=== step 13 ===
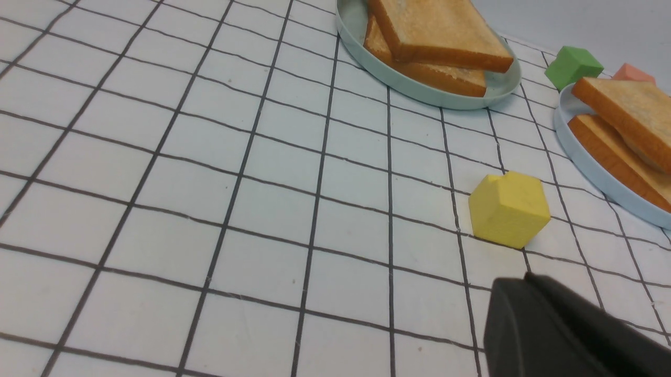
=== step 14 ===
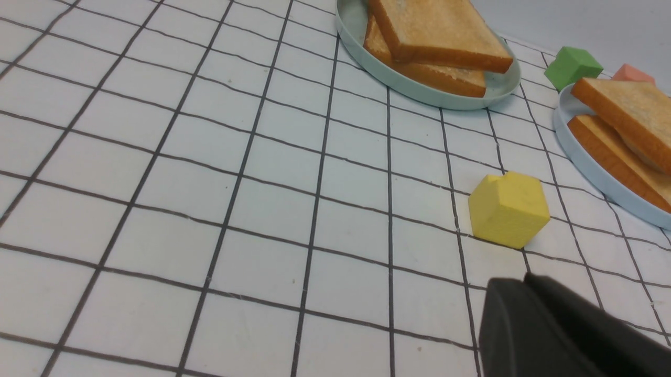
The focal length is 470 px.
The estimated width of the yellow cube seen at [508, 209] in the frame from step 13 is 5.3 cm.
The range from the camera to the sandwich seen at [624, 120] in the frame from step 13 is 40.6 cm.
